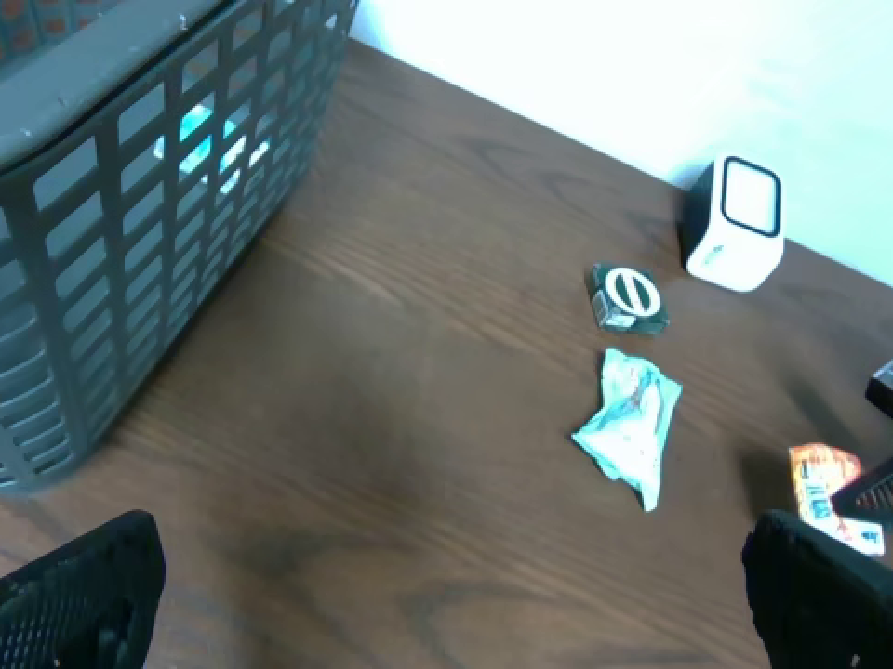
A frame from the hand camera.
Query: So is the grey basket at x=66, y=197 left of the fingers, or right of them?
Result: left
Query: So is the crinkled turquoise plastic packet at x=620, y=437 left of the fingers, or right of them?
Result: right
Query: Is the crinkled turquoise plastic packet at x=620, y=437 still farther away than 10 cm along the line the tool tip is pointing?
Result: yes
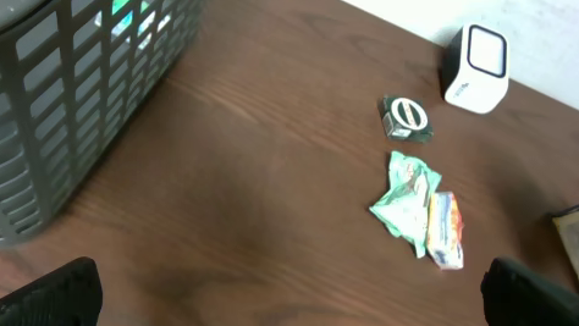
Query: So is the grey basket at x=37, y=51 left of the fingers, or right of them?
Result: left
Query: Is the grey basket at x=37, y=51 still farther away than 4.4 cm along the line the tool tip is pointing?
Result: yes
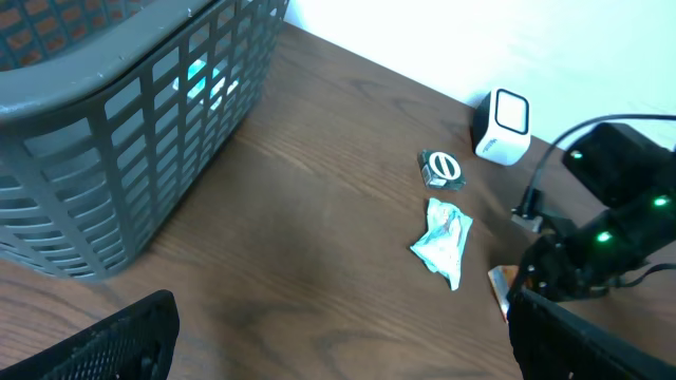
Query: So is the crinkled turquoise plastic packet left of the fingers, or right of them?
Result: right
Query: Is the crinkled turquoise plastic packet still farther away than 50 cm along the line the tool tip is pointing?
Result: no
